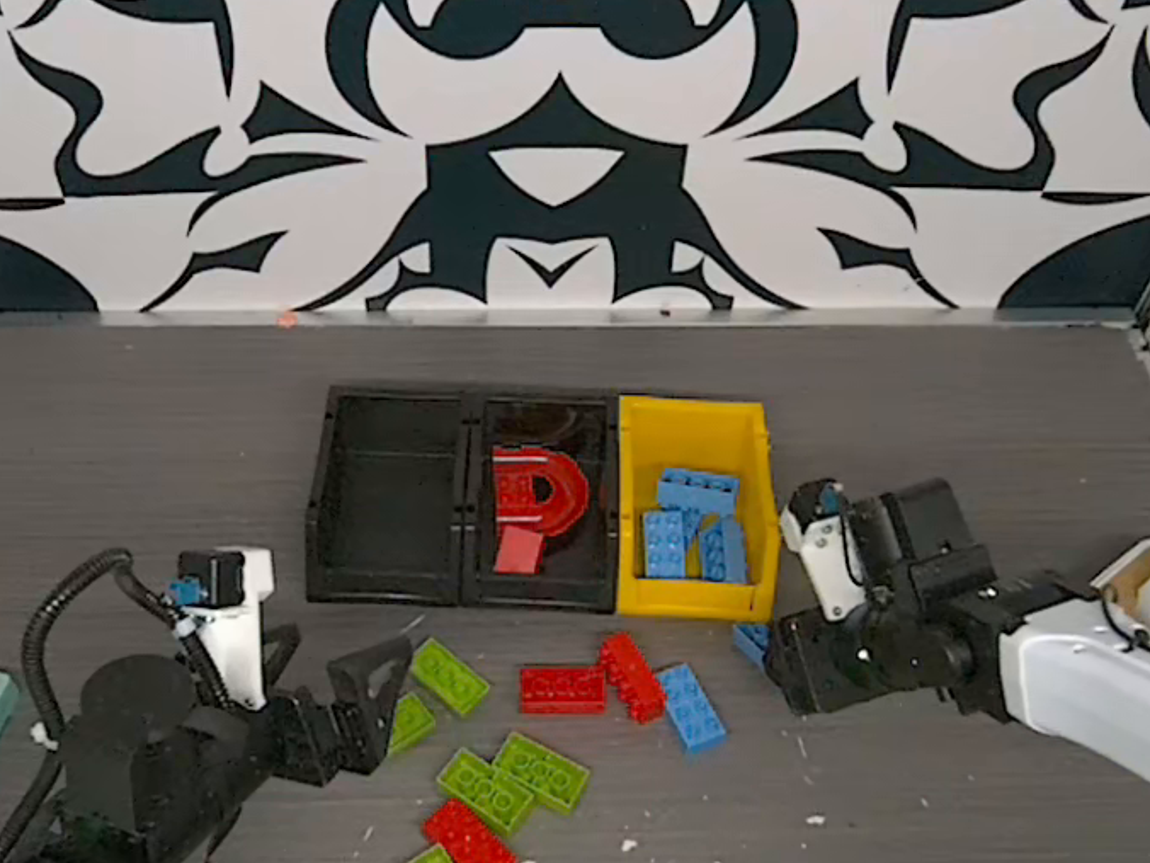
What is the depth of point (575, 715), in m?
0.981
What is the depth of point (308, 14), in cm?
104.2
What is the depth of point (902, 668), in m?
0.771
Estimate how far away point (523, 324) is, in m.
1.274
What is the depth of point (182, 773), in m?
0.660
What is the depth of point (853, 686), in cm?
84.7
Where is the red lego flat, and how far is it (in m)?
(546, 690), 0.979 m
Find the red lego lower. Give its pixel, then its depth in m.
(485, 860), 0.888 m
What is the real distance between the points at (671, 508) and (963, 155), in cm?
43.9
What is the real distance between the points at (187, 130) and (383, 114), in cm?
17.1
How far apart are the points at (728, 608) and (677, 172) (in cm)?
41.0
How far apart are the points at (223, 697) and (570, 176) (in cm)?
61.8
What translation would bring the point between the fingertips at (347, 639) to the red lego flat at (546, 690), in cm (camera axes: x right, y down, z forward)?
13.5, 5.9, 14.6
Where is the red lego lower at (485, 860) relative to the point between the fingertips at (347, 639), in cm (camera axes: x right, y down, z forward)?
8.9, 16.0, 5.5
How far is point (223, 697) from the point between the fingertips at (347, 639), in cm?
10.9
